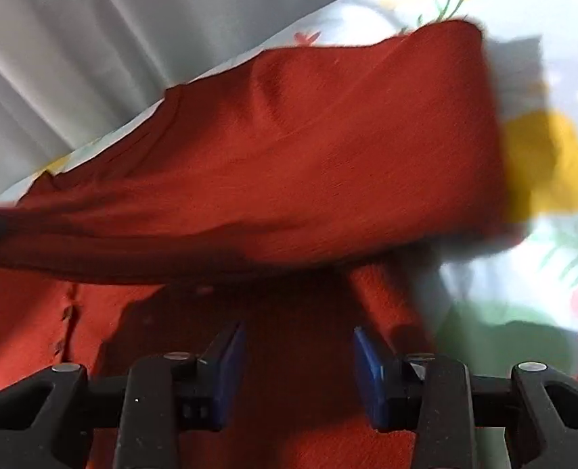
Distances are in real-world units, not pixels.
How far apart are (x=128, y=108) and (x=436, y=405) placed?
551mm

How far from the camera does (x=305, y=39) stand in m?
0.404

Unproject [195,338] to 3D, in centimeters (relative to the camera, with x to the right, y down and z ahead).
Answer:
(-4.2, 4.8, 22.5)

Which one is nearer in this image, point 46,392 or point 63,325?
point 46,392

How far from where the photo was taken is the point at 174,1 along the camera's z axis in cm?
46.8

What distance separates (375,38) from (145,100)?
31.2 centimetres

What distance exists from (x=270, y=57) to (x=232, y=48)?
0.512ft

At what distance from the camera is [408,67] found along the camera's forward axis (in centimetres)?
25.5

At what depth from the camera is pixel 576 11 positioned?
0.820 feet

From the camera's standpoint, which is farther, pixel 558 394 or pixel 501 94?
pixel 501 94

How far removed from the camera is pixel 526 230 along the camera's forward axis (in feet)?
0.624

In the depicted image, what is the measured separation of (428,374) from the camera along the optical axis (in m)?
0.091

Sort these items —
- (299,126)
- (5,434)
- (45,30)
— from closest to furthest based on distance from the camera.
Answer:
1. (5,434)
2. (299,126)
3. (45,30)

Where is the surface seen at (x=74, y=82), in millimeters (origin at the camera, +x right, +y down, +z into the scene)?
(-239, -168, 509)

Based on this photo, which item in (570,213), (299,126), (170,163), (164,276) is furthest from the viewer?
(170,163)

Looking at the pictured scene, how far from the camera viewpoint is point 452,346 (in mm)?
179

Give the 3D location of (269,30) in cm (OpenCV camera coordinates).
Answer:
(-2.1, -21.6, 50.5)

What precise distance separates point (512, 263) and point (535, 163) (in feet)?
0.179

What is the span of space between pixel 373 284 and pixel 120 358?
0.142 metres

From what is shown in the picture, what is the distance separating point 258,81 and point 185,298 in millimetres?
188

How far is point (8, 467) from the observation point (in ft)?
0.181

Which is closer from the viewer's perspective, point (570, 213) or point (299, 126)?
point (570, 213)

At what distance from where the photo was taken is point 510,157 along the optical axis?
220 mm
